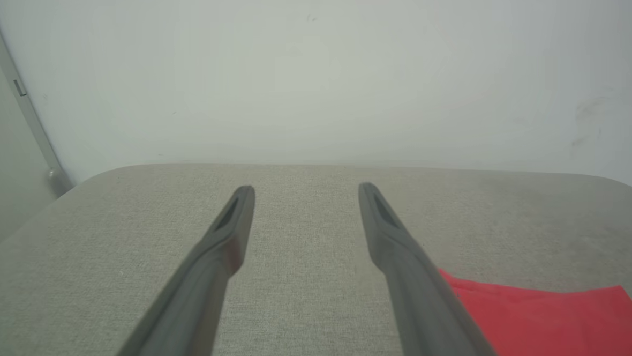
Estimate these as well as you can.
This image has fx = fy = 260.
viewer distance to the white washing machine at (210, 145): not in the image
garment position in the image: (553, 328)
